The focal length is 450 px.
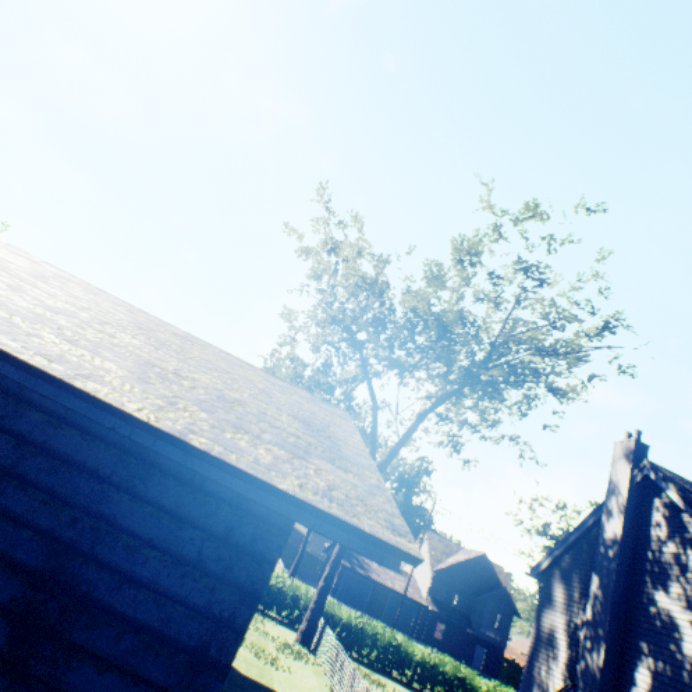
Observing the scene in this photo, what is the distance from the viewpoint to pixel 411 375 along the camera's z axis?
94.4 feet

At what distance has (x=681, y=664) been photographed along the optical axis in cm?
1256

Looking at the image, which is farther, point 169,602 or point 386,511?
point 169,602

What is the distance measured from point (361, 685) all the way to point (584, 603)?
27.3 feet

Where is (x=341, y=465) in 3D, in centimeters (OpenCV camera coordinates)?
(-4, 104, 392)

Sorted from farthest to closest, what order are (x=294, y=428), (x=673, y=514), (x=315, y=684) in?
1. (x=315, y=684)
2. (x=673, y=514)
3. (x=294, y=428)

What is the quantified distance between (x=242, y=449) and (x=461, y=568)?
58.0m

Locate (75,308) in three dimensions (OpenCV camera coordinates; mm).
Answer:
(-3191, -444, 5148)

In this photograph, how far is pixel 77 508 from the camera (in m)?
3.44

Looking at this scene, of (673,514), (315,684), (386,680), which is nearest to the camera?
(673,514)

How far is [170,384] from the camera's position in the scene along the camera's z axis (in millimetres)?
3675

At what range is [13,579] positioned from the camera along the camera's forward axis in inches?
127

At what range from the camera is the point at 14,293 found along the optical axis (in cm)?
421

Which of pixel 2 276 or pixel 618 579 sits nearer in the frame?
pixel 2 276

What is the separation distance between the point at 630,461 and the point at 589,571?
14.1 ft

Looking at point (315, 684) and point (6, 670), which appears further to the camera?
point (315, 684)

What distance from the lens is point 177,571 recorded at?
3447mm

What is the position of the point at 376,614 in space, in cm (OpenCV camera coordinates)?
(326, 2915, 4995)

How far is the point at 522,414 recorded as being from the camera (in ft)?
78.2

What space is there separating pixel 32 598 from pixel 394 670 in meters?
27.5

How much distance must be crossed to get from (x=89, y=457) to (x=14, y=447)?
0.57 meters

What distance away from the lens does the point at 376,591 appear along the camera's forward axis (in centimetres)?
5070

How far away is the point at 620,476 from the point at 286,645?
15.5 metres
